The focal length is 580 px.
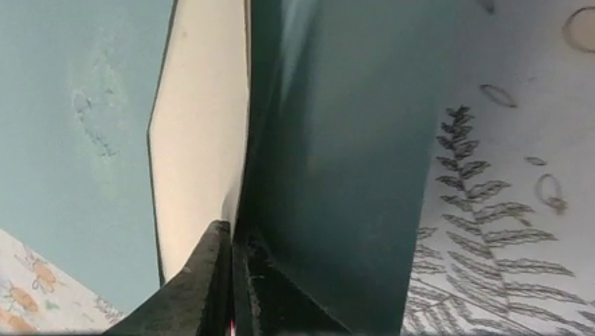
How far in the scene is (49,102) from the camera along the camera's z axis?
164 mm

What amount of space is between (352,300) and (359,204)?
2.3cm

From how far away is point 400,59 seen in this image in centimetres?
10.7

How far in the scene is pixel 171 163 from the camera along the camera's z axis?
0.149 meters

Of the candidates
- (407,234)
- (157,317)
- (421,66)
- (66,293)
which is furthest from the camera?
(66,293)

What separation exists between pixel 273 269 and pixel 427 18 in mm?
52

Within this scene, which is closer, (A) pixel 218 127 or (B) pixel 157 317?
(B) pixel 157 317

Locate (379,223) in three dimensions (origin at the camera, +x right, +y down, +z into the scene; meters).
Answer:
(0.017, 0.012, 0.128)

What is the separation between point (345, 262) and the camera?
0.437ft

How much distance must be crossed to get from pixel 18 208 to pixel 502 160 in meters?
0.176

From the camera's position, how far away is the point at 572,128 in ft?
0.353

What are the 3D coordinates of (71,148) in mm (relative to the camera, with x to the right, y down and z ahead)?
(-69, -6, 171)

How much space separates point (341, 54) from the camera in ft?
0.367

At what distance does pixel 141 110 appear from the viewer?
0.144 metres

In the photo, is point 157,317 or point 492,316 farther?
point 492,316

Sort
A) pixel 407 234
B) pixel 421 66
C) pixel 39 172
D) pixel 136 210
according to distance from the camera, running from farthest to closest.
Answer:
pixel 39 172 > pixel 136 210 > pixel 407 234 > pixel 421 66

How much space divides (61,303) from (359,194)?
0.190 metres

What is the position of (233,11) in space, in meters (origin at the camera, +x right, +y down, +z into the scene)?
(-0.013, -0.032, 0.116)

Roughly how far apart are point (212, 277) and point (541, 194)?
66 millimetres

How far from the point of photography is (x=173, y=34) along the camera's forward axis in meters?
0.126

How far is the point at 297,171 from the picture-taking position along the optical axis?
0.130 m

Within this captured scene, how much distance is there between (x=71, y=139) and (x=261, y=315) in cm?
10.8

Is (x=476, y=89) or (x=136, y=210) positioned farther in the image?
(x=136, y=210)
